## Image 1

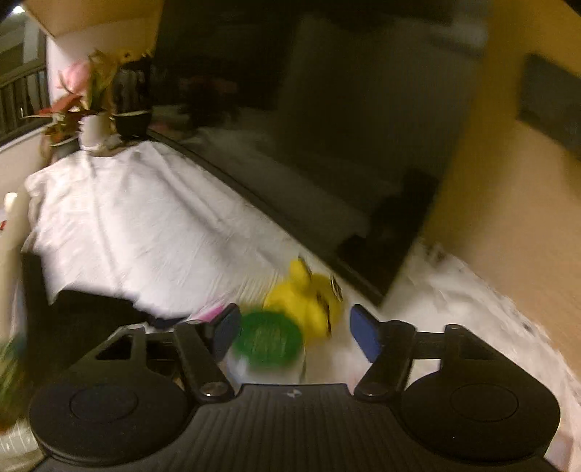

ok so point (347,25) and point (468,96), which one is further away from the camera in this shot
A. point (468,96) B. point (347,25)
B. point (347,25)
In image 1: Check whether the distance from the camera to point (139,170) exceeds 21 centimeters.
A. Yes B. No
A. Yes
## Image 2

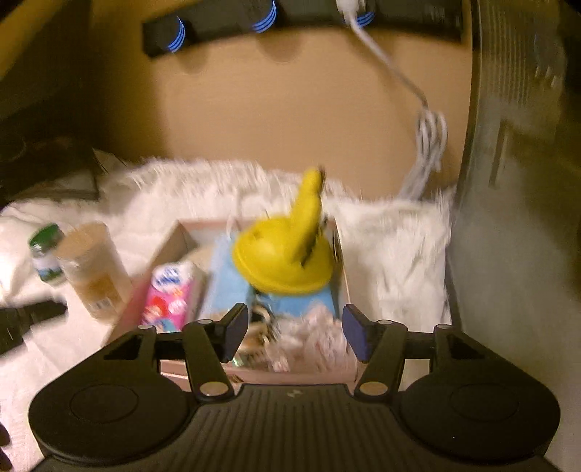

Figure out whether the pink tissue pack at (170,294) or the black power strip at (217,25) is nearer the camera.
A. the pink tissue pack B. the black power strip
A. the pink tissue pack
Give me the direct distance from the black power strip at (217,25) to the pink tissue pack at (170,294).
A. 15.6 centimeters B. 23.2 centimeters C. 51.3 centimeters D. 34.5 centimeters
D. 34.5 centimeters
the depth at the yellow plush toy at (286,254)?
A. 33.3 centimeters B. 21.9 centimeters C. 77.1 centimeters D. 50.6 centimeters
B. 21.9 centimeters
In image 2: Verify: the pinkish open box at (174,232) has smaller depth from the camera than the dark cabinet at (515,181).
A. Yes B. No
B. No
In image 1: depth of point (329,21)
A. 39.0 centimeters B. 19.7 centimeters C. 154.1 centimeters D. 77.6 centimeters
B. 19.7 centimeters
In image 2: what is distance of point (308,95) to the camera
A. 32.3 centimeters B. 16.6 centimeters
A. 32.3 centimeters
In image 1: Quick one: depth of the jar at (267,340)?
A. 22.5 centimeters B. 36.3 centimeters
A. 22.5 centimeters
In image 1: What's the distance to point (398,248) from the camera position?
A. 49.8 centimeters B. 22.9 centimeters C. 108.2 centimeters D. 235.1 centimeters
B. 22.9 centimeters
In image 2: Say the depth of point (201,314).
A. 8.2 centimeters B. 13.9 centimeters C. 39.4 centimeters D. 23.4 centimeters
D. 23.4 centimeters
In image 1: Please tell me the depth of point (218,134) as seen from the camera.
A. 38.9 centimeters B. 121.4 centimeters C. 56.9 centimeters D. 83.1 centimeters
A. 38.9 centimeters
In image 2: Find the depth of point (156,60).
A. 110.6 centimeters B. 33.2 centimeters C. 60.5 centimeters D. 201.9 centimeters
B. 33.2 centimeters
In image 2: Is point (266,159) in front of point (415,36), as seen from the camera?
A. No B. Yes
A. No
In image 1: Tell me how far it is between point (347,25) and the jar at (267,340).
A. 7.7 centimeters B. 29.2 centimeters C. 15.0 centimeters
B. 29.2 centimeters
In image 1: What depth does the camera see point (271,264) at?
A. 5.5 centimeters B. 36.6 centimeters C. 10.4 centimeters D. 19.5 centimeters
B. 36.6 centimeters
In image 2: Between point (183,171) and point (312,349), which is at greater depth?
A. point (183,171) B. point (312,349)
A. point (183,171)
